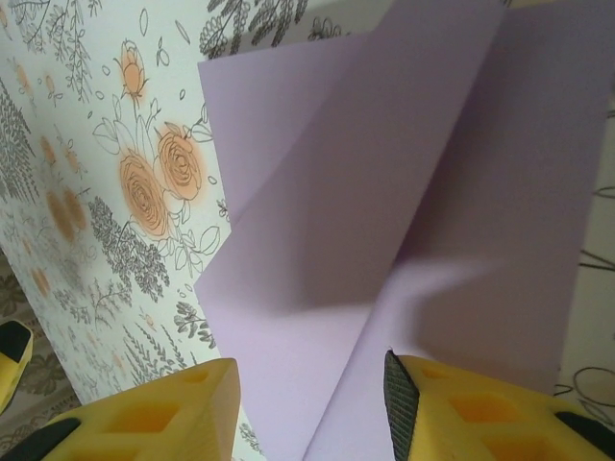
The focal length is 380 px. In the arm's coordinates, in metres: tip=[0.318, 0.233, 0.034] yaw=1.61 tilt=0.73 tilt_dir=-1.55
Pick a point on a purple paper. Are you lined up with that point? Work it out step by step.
Purple paper: pixel (475, 298)
Going straight down, the gripper lands at: (364, 329)
Gap right in the picture ≈ 0.028 m
Gap up in the picture ≈ 0.022 m
Picture right, in the arm's axes = (cos(yaw), sin(yaw)) = (cos(1.61), sin(1.61)) = (-0.039, 0.999)
Picture up, in the arm's axes = (-sin(yaw), cos(yaw)) = (-0.999, -0.039)
Move = gap right * picture right + gap up * picture up = 0.028 * (-0.039, 0.999) + 0.022 * (-0.999, -0.039) = (-0.023, 0.027) m
New position = tip + move = (0.318, 0.233) + (-0.023, 0.027) = (0.295, 0.260) m
Length of the move = sqrt((-0.023)^2 + 0.027^2) = 0.035 m
Lined up (within 0.02 m)? 0.035 >= 0.02, so no
